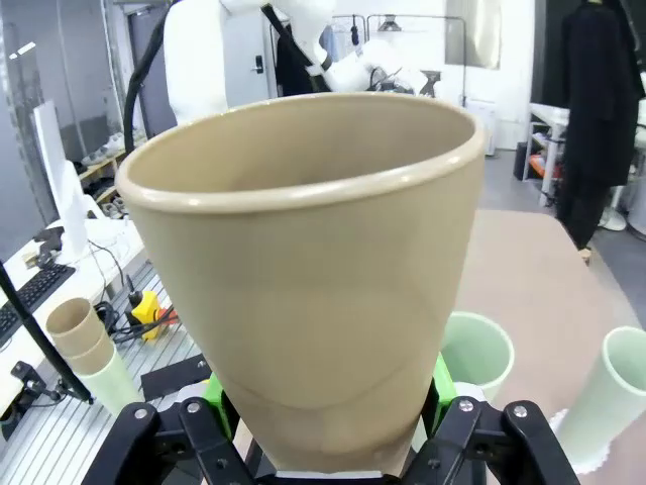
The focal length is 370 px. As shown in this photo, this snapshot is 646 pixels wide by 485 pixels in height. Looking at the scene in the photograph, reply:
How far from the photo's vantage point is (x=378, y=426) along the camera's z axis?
0.311 feet

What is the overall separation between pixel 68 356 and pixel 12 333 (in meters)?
0.450

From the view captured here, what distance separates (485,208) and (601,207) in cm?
106.3

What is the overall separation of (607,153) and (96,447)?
2.389 meters

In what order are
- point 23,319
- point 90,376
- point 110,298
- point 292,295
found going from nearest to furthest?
point 292,295 → point 23,319 → point 90,376 → point 110,298

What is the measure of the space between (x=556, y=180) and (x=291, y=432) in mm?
3157

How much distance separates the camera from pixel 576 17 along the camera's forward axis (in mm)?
1414

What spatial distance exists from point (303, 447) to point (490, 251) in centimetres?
66.8

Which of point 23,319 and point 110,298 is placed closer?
point 23,319

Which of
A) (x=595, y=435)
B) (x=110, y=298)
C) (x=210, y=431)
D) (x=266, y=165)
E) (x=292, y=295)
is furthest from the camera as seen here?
(x=110, y=298)

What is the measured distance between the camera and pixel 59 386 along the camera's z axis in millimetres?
539

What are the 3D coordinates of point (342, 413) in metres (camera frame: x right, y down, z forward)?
(0.005, 0.040, 0.086)

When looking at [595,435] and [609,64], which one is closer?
[595,435]

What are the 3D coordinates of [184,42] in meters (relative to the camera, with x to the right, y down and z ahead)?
(-0.237, -0.355, 0.518)

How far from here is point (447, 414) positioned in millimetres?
94

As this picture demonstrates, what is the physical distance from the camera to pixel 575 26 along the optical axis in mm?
1446

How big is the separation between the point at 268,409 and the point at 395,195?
0.212ft

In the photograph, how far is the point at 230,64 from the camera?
12.486ft

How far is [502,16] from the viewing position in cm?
316.5

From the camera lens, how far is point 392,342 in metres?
0.073

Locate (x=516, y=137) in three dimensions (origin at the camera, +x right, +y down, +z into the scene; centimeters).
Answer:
(234.5, -141.9, 392.7)

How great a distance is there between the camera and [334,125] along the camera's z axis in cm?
11.6

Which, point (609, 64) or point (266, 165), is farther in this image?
point (609, 64)
